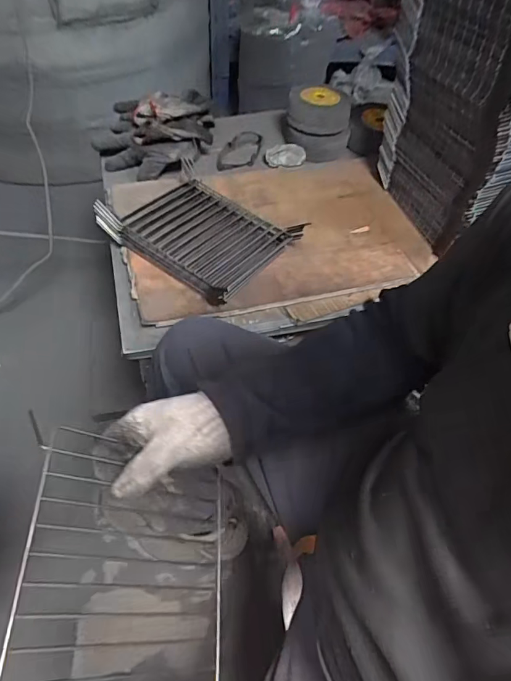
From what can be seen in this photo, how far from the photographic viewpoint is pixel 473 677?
26.0 cm

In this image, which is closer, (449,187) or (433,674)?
(433,674)

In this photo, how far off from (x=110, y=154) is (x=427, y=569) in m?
0.954

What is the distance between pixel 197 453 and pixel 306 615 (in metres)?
0.276

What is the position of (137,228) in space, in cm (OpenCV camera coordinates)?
(-20.1, -19.1, 75.6)

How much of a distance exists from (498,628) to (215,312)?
553 millimetres

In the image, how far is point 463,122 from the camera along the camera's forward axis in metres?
0.738

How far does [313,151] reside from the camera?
1.005 metres

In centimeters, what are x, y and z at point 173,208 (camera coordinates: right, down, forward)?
(-15.1, -24.2, 81.7)

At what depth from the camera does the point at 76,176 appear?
5.487 ft

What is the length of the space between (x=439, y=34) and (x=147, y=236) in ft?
1.953

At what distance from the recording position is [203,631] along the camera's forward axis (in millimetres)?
865

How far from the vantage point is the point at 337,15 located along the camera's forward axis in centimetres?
200.2

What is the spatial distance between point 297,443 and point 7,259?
1287mm

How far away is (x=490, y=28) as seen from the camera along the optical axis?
655 millimetres

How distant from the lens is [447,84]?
2.478 ft

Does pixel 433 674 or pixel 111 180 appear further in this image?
pixel 111 180

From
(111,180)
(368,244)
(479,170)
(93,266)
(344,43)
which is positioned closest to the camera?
(479,170)

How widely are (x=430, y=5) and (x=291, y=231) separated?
1.450ft

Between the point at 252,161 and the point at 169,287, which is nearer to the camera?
the point at 169,287

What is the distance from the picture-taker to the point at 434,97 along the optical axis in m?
0.790

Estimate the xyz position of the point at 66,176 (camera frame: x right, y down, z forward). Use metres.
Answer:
(-0.702, -0.610, 1.655)

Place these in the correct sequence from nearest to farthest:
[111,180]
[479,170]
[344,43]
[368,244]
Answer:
[479,170]
[368,244]
[111,180]
[344,43]
